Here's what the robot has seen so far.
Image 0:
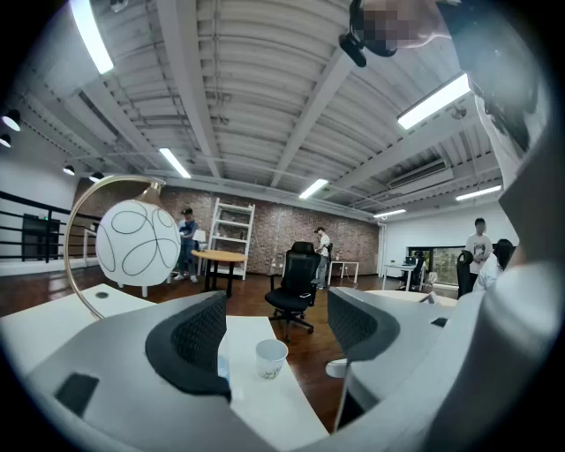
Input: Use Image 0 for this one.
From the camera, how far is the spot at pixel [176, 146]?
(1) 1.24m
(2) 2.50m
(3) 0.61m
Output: (2) 2.50m
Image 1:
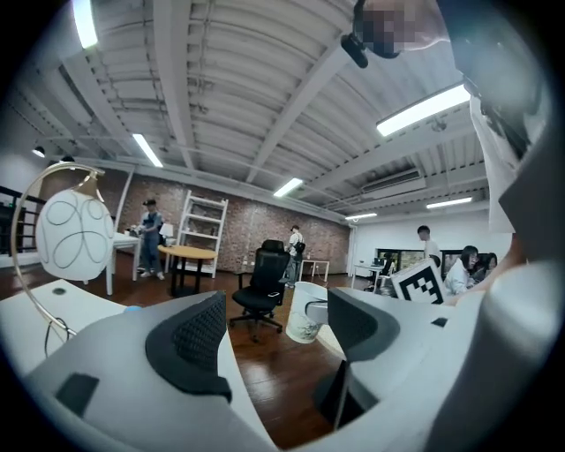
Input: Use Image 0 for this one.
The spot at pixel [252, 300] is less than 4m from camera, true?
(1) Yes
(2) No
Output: (1) Yes
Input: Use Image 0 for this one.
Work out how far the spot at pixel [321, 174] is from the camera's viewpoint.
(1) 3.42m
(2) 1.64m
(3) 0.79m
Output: (1) 3.42m
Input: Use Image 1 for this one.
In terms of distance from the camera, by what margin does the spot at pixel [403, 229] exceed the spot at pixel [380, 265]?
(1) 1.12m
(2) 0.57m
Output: (2) 0.57m
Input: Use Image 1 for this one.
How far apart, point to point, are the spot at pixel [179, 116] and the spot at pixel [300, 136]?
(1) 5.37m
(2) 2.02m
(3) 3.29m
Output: (2) 2.02m
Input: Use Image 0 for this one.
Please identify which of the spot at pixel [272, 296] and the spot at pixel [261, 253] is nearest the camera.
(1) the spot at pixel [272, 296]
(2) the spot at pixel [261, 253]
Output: (1) the spot at pixel [272, 296]
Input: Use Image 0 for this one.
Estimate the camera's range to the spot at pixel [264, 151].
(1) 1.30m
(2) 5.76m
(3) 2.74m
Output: (3) 2.74m
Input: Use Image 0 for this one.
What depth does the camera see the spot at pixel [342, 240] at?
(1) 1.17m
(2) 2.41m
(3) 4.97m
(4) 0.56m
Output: (3) 4.97m
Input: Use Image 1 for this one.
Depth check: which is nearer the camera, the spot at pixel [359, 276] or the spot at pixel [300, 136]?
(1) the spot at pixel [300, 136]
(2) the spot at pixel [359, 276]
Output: (1) the spot at pixel [300, 136]
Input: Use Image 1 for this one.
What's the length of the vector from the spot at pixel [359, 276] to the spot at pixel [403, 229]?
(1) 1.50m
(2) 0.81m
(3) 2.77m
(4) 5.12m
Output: (3) 2.77m
